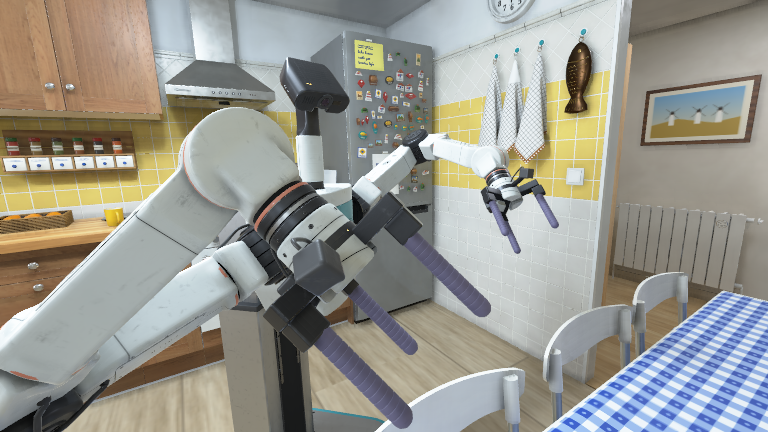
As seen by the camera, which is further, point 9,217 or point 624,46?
point 9,217

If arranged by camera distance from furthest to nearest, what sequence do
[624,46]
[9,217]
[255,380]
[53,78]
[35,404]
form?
[9,217] → [53,78] → [624,46] → [255,380] → [35,404]

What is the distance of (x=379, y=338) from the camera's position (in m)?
2.238

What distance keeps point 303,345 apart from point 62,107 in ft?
7.093

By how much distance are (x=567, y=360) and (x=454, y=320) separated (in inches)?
65.95

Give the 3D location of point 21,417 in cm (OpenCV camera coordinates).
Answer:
(-36.3, 20.2, 32.6)

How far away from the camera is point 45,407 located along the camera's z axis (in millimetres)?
329

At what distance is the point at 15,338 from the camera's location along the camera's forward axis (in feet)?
0.895

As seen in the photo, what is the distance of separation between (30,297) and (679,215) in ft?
13.707

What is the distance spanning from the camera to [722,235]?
7.983ft

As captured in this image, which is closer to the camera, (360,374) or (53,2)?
(360,374)

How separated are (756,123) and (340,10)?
311.1 centimetres

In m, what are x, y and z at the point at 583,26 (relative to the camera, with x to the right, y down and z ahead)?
(0.942, -0.895, 1.539)

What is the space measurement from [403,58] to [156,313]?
2220 mm

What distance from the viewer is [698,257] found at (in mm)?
2564

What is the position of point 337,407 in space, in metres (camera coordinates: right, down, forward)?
(-0.233, 0.961, 1.635)

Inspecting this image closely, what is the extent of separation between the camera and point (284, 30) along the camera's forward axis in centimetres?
243.0

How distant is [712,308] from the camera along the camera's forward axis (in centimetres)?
99.4

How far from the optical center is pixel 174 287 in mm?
479

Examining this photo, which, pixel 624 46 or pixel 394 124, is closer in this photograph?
pixel 624 46

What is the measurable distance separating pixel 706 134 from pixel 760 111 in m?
0.294

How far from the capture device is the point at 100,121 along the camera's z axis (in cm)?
195.6

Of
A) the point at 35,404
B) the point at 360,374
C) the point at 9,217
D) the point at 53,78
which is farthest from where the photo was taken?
the point at 9,217
